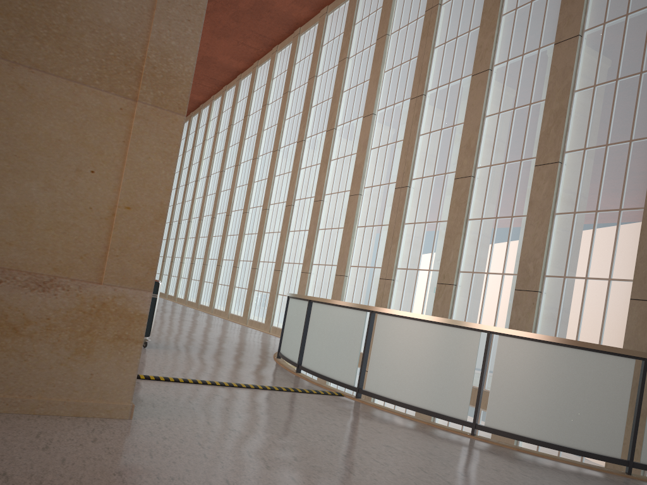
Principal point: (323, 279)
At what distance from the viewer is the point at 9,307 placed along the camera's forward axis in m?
5.70

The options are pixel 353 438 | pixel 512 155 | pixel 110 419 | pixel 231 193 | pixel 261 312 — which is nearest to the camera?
pixel 110 419

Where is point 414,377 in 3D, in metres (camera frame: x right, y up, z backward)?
(1.57, -1.70, -9.59)

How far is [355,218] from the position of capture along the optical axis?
23559 millimetres

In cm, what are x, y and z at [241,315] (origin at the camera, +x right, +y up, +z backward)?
(-487, -216, -3326)

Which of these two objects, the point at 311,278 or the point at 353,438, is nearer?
the point at 353,438

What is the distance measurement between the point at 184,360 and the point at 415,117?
1377cm

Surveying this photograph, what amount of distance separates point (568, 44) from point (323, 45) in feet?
55.8

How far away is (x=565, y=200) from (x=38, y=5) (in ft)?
42.2

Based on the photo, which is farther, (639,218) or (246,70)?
(246,70)

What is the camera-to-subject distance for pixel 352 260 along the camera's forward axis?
23.4m

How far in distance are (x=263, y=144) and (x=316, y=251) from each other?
11.7 metres

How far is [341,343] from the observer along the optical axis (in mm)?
11123

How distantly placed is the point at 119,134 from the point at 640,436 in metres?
11.7

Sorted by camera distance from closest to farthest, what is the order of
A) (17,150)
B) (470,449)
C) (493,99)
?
(17,150), (470,449), (493,99)

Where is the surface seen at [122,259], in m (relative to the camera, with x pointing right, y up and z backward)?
(-2.23, 0.21, -6.21)

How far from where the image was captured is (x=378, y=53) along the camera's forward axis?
24.2m

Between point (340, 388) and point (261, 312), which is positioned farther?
point (261, 312)

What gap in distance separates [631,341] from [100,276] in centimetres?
1121

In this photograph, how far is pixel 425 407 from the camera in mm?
9371

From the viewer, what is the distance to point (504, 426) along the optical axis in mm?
8586

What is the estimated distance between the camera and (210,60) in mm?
39895

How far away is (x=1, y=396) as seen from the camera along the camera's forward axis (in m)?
5.68
